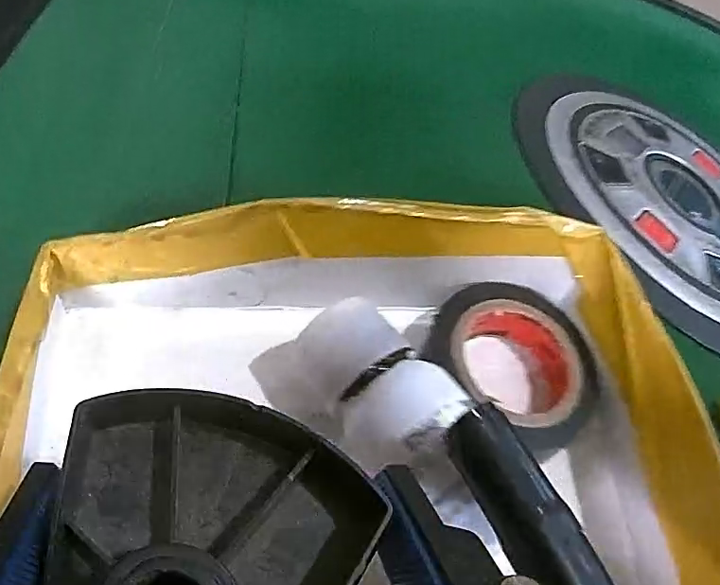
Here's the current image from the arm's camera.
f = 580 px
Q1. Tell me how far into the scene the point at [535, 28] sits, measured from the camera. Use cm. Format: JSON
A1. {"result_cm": 40.4}

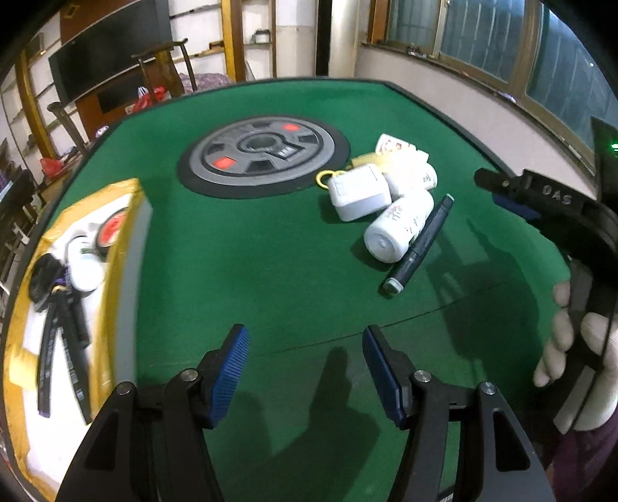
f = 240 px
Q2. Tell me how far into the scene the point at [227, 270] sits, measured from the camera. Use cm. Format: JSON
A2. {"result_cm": 17.3}

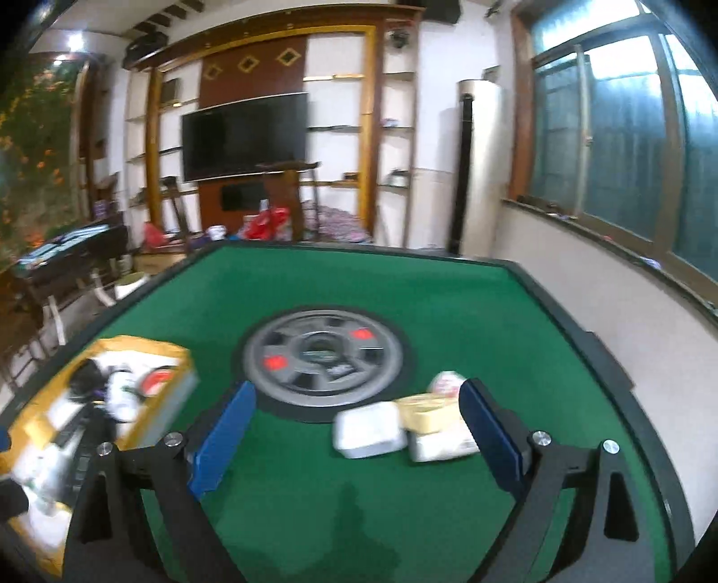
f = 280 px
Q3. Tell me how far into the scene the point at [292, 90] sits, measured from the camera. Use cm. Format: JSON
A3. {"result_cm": 164.6}

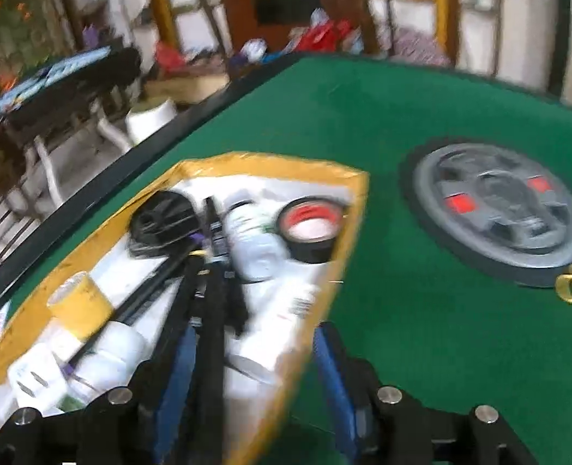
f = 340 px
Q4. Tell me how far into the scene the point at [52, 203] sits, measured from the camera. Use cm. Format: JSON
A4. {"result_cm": 167.0}

